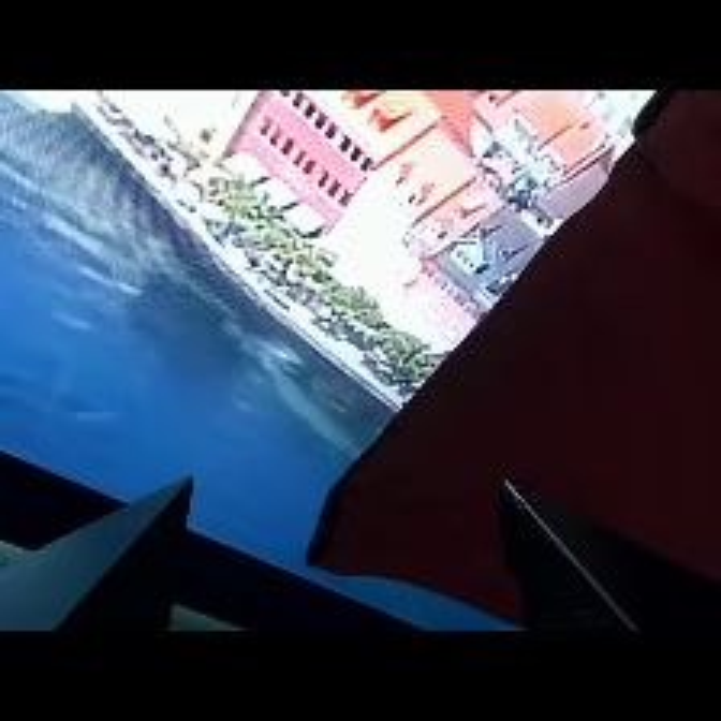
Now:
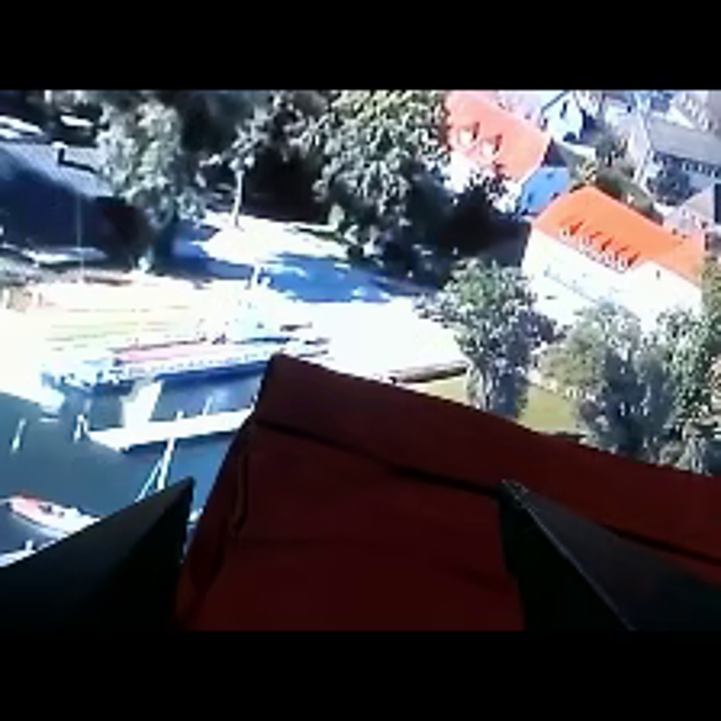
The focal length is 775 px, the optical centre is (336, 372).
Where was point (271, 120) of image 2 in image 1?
out of view
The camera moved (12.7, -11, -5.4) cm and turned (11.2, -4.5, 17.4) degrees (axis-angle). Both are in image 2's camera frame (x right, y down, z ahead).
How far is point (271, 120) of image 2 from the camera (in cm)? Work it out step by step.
Same point in image 1: out of view, so can't triangulate
Depth by eye ≈ 28.6 cm
